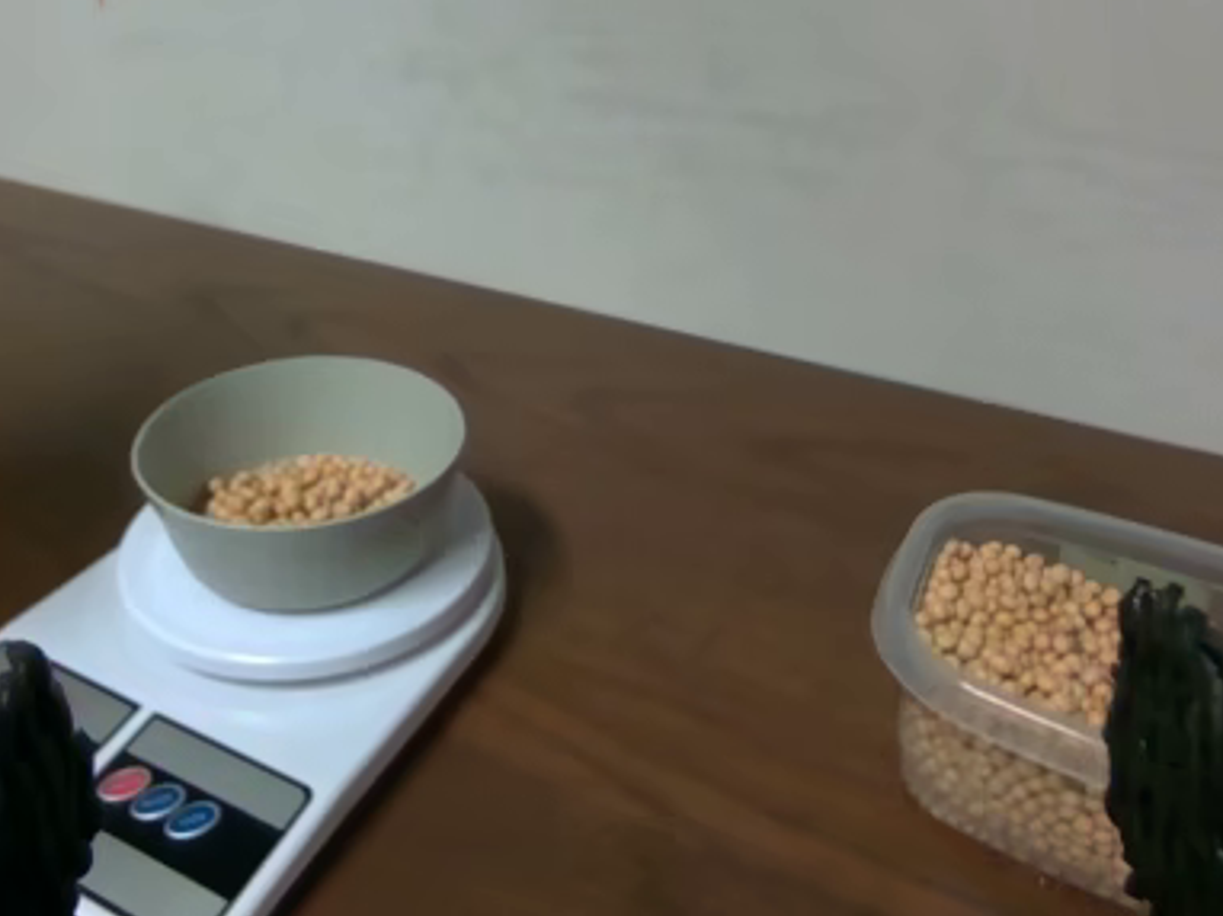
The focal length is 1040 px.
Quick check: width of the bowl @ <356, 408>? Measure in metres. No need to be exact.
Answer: 0.11 m
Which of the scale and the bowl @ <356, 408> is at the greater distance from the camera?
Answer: The bowl is further away.
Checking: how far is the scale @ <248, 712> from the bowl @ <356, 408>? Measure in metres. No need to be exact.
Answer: ~0.13 m
